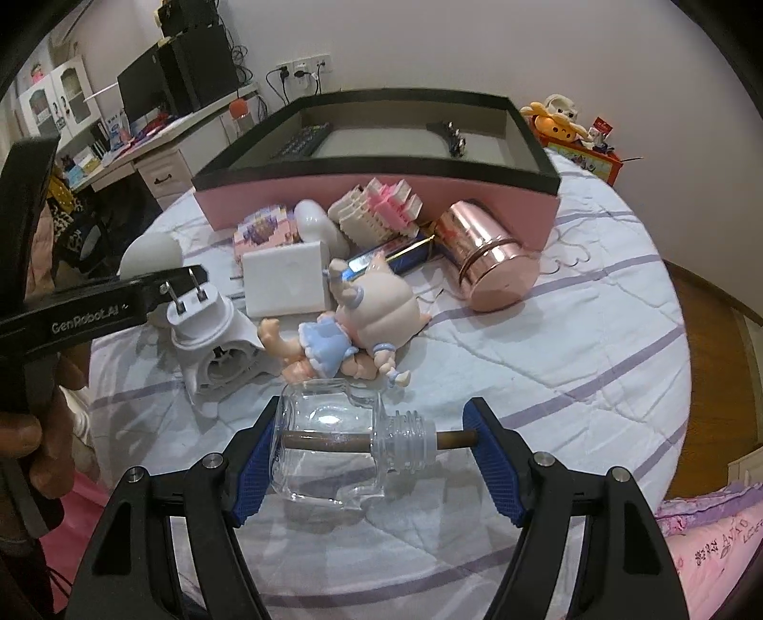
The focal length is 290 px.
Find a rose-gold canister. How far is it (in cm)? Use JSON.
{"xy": [494, 270], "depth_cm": 13.2}
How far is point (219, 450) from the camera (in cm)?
12.7
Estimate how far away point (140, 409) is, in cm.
14.1
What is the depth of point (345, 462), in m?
0.112
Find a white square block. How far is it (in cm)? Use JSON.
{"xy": [284, 281], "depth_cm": 15.7}
